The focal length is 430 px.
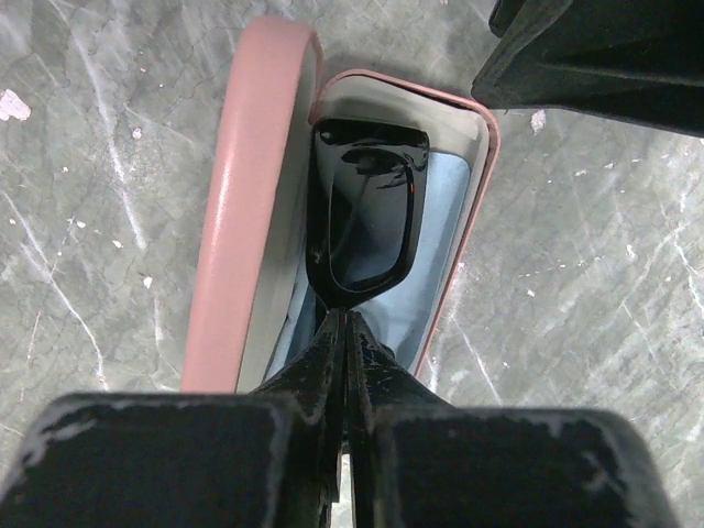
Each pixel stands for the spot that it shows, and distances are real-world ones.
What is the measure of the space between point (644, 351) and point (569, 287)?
0.056m

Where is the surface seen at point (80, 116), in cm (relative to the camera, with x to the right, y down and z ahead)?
(-10.4, -5.8, 16.4)

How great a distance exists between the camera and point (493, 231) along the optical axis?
0.186 meters

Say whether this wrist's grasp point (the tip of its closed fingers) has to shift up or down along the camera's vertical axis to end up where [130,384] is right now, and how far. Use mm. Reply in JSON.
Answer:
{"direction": "down", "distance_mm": 38}

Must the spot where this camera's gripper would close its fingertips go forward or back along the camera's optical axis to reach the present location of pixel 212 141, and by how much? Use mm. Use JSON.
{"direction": "forward", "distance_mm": 20}

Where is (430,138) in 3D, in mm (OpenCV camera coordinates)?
(31, -50, 165)

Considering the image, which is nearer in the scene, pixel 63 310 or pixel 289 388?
pixel 289 388

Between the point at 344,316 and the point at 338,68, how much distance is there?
0.307 feet

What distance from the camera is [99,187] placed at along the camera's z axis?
0.173m

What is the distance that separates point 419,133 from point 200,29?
8.8 cm

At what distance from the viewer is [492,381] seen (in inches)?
8.35

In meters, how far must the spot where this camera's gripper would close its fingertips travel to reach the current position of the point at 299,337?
0.028

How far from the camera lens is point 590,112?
128mm

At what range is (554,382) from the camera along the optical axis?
214 mm

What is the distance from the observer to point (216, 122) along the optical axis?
167 mm

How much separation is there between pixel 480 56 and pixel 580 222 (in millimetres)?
83

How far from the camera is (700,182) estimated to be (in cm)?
18.2

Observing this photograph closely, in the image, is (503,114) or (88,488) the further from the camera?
(503,114)

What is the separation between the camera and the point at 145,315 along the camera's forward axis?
19.3cm

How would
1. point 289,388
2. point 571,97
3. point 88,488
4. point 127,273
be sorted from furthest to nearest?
point 127,273, point 571,97, point 289,388, point 88,488

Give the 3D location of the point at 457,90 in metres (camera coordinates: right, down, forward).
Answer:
(0.041, -0.068, 0.166)

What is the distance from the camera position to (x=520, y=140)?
17.3cm

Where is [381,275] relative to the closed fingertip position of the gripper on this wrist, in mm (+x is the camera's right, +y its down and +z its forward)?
(10, -15, 10)

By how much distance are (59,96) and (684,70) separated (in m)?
0.197

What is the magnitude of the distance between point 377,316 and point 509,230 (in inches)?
2.68

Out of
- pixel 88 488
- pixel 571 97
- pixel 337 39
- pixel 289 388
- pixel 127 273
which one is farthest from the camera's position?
pixel 127 273
